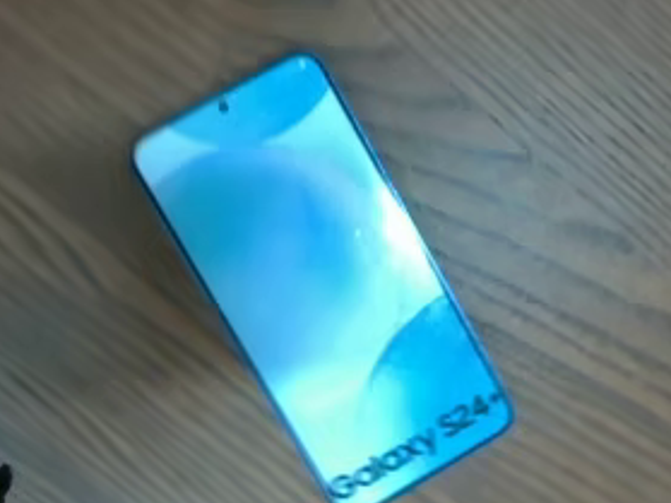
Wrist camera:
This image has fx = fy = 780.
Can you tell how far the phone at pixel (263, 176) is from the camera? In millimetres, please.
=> Roughly 275 mm
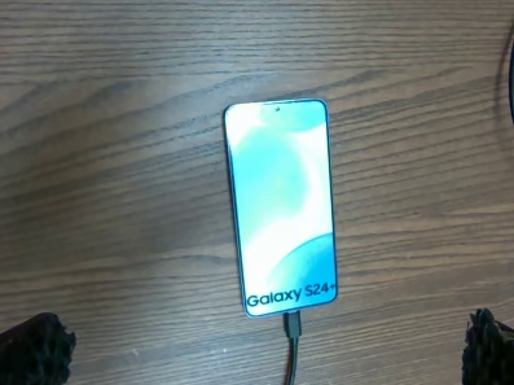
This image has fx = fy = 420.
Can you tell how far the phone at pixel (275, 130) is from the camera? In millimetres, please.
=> Roughly 300 mm
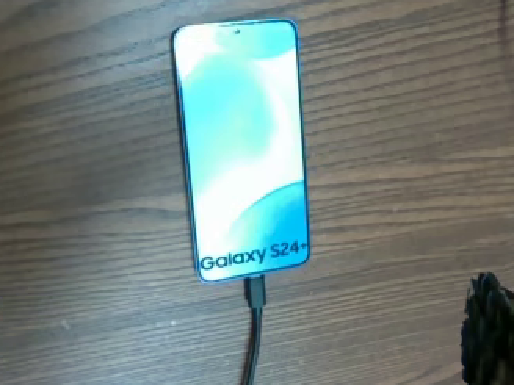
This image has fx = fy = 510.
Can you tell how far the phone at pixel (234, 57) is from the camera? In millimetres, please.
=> Roughly 300 mm
